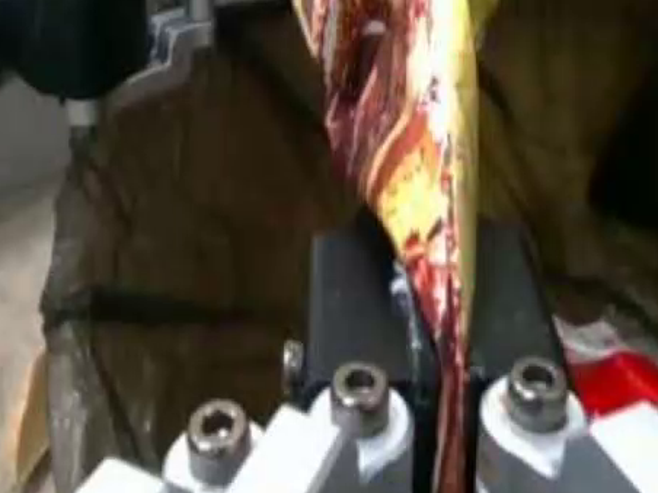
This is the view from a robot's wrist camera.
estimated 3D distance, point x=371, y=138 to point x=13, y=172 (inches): 36
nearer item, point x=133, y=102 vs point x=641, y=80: point x=133, y=102
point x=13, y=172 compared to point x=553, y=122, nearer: point x=553, y=122
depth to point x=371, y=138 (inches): 5
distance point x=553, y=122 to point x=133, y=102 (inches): 7
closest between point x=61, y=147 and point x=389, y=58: point x=389, y=58
